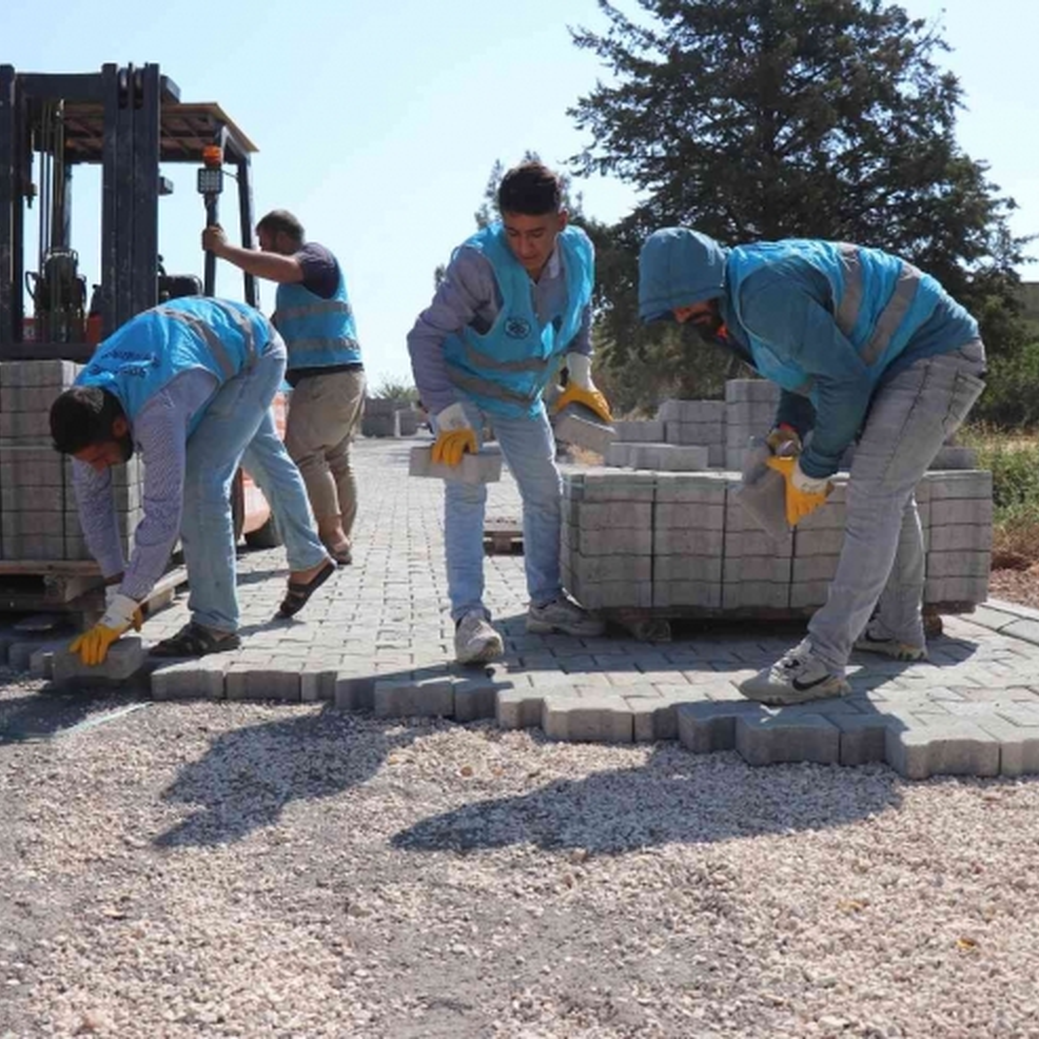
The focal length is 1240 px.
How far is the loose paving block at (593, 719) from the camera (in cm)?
402.0
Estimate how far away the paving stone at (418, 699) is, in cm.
428.1
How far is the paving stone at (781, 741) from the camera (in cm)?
377.9
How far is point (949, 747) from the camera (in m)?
3.648
